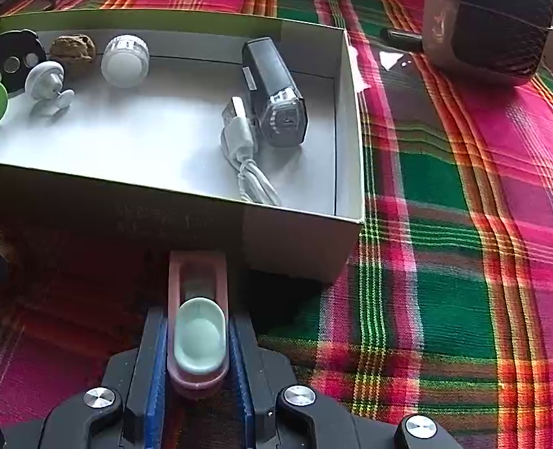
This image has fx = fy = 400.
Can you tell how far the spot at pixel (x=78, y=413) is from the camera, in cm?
6.7 cm
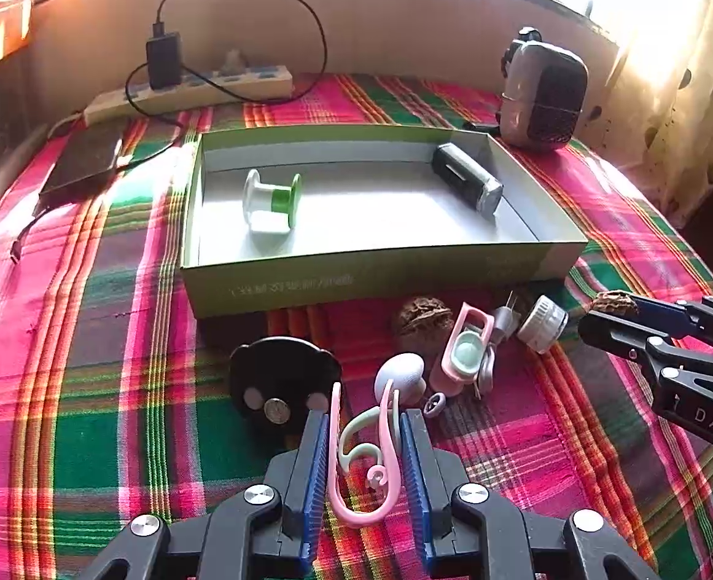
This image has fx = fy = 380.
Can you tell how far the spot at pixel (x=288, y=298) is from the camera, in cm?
18.6 cm
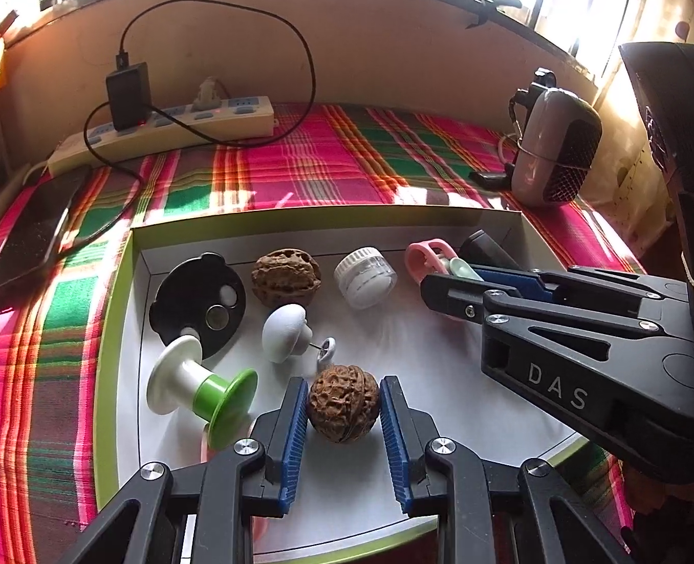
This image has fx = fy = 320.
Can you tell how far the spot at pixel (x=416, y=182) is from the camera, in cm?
26.6 cm
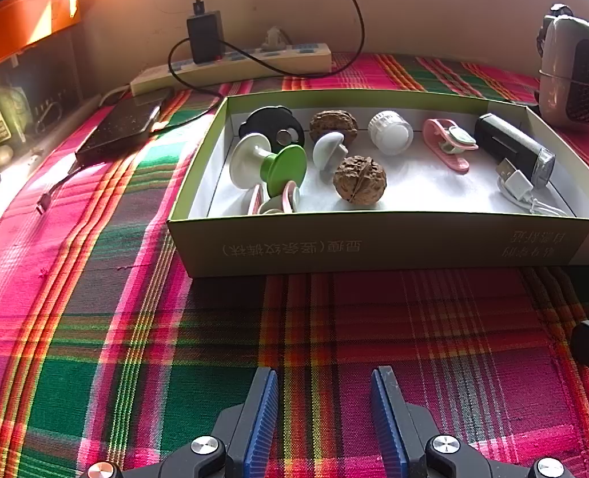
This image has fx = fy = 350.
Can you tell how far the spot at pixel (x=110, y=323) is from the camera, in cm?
15.1 cm
